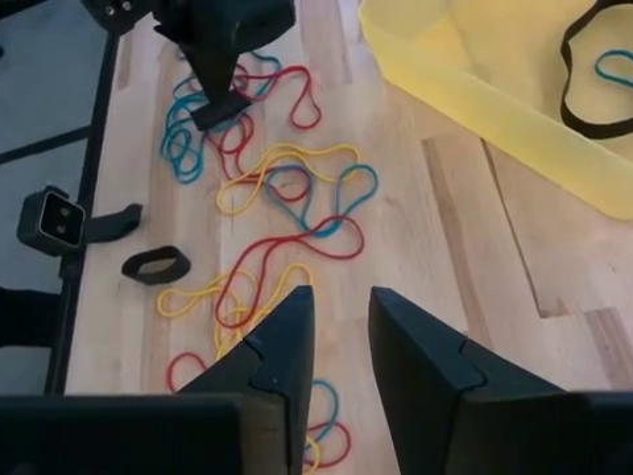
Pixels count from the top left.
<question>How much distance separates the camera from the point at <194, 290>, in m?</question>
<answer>~0.349 m</answer>
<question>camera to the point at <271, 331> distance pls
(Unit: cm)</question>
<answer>~7.8 cm</answer>
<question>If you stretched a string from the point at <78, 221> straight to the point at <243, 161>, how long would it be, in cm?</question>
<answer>~16.3 cm</answer>
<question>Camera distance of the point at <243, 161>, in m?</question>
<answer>~0.390 m</answer>
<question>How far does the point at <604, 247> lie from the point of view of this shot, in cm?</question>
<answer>~27.9 cm</answer>
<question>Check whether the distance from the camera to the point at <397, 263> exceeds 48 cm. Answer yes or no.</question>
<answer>no</answer>
